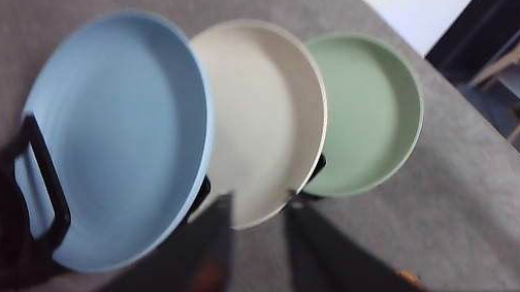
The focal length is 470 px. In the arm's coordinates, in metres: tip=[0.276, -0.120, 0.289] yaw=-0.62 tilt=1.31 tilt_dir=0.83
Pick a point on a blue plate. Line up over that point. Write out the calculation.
Blue plate: pixel (118, 137)
Where the gripper would land: below the image
Gap right in the image: about -0.045 m
Gap up in the image: about 0.208 m
Image right, in the arm's axes = (cos(yaw), sin(yaw)) = (cos(-0.62), sin(-0.62)) = (0.814, -0.581)
Image up, in the arm's axes = (-sin(yaw), cos(yaw)) = (0.581, 0.814)
Move = gap right * image right + gap up * image up = -0.045 * (0.814, -0.581) + 0.208 * (0.581, 0.814) = (0.084, 0.195) m
New position = tip + move = (0.276, -0.120) + (0.084, 0.195) = (0.360, 0.075) m
Distance to move = sqrt(0.084^2 + 0.195^2) = 0.212 m
Lined up before moving (within 0.02 m)? 0.212 >= 0.02, so no
